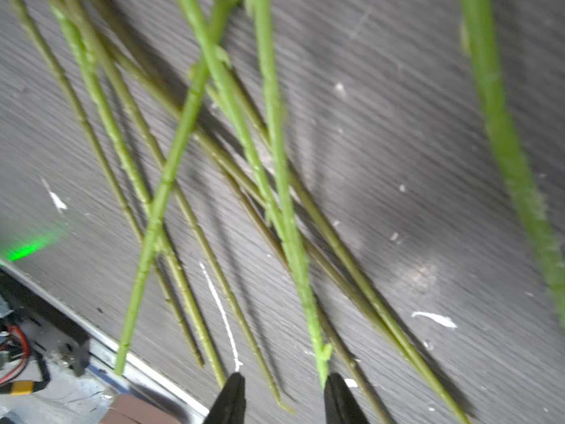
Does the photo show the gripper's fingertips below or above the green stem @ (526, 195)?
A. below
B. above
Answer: A.
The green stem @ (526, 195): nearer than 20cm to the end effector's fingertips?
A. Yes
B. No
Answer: A.
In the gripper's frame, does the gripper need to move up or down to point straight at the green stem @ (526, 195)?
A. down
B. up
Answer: B.
